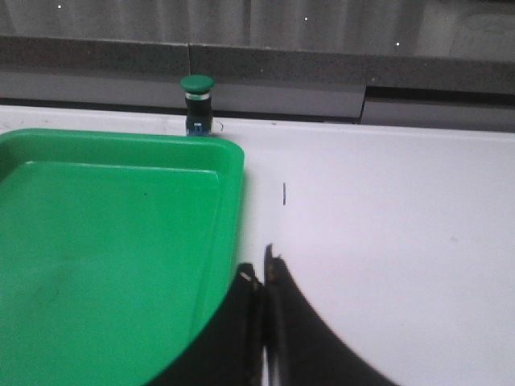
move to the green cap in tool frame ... Left: 7.2 centimetres, up: 2.1 centimetres, forward: 34.4 centimetres
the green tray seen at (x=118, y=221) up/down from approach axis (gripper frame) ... Down: 8.4 centimetres
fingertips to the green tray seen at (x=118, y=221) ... 26.6 centimetres
